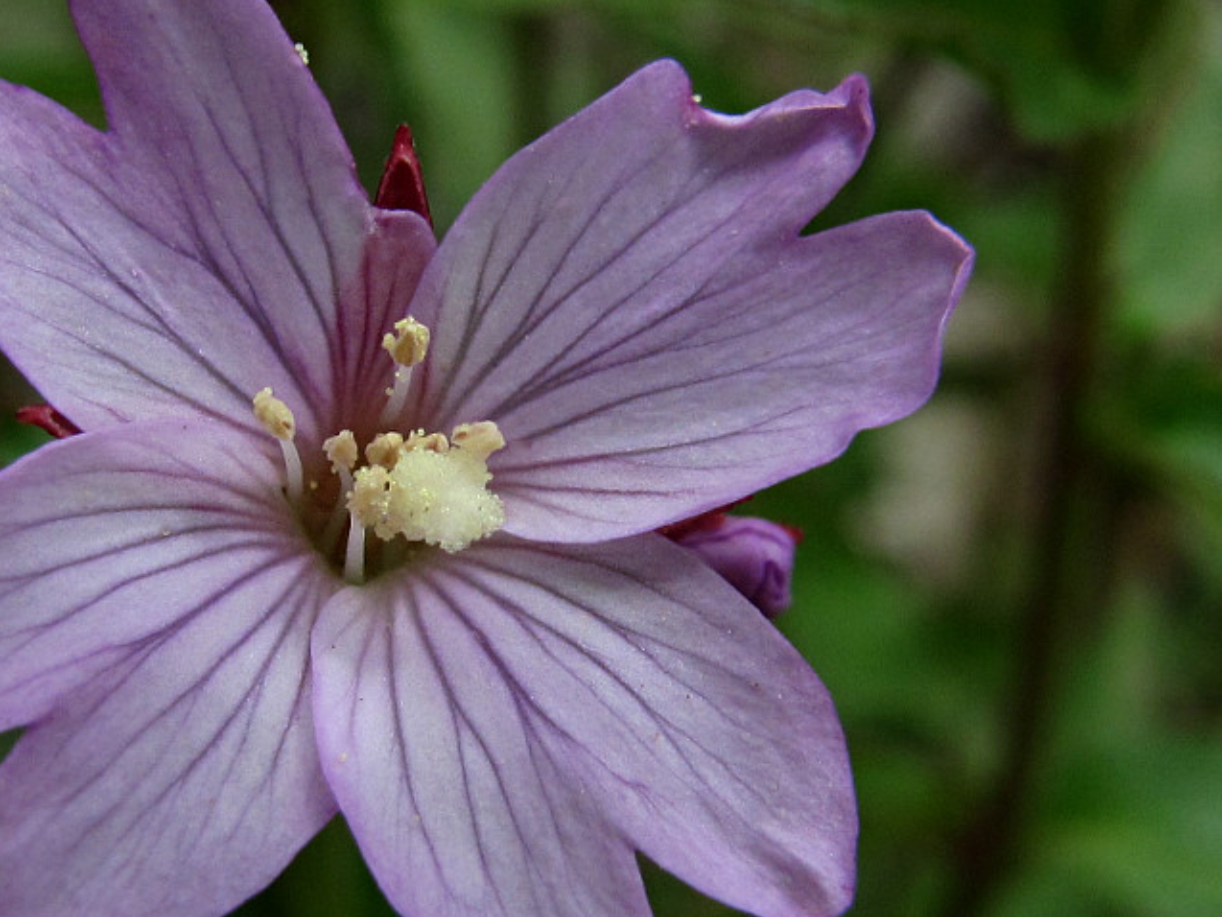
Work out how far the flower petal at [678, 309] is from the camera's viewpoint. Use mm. 55 millimetres from the camera.
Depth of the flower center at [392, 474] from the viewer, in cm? The camera is 5.7 centimetres from the flower center at [392, 474].
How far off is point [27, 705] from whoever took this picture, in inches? Roughly 2.0 inches.
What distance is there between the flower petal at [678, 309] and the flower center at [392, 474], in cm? That's roughly 0.7 centimetres.
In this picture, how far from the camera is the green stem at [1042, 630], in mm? It's about 71 millimetres away.
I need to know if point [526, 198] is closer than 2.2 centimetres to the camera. No
